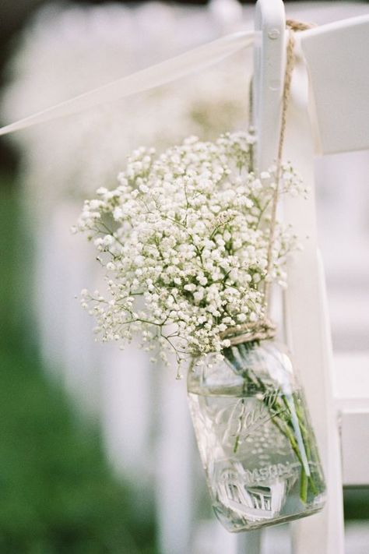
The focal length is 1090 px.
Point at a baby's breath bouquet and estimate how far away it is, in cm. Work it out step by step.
Position in the image: (213, 313)
Edge pixels: (163, 154), (275, 522)
Apparent size = √((275 - 163)² + (522 - 154)²) = 385 px
True size ≈ 32.1 cm
Depth = focal length · true size / apparent size = 1090 · 32.1 / 385 = 90.9 cm
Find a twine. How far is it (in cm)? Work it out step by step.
Position in the image: (265, 323)
Edge pixels: (251, 340), (293, 19)
Apparent size = √((293 - 251)² + (340 - 19)²) = 324 px
True size ≈ 27.4 cm
Depth = focal length · true size / apparent size = 1090 · 27.4 / 324 = 92.2 cm
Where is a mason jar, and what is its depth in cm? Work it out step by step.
Position in the image: (254, 436)
Edge pixels: (233, 346), (276, 522)
Apparent size = √((276 - 233)² + (522 - 346)²) = 181 px
True size ≈ 15.1 cm
Depth = focal length · true size / apparent size = 1090 · 15.1 / 181 = 90.9 cm
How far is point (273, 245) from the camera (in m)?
0.93
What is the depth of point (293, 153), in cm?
96.0
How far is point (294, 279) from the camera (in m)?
0.95
